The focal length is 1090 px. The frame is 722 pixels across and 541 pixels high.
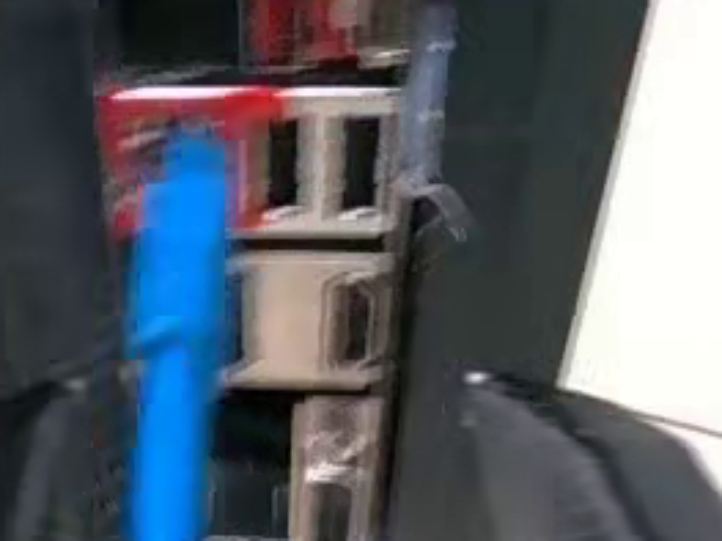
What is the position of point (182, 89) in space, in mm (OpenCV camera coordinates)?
(-20, -20, 122)

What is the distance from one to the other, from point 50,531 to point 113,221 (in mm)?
63

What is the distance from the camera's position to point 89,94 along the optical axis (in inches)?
4.71

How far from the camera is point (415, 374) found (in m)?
0.149

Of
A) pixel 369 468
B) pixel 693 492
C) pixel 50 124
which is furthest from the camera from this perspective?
pixel 369 468

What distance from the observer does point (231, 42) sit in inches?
4.71

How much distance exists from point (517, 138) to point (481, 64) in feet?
0.033

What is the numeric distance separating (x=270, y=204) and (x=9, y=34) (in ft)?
0.120

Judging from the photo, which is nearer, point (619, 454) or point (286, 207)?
point (619, 454)

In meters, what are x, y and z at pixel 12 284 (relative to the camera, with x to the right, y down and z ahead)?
(-0.044, 0.002, 0.133)

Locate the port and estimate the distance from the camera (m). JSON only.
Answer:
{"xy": [127, 152], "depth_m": 0.125}

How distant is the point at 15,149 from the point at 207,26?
0.026m

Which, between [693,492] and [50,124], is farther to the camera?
[50,124]

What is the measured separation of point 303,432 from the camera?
15.7 cm

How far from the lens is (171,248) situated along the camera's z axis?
99mm

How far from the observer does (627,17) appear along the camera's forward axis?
0.117m

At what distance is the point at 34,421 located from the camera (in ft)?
0.269

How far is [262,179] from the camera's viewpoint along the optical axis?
5.10 inches
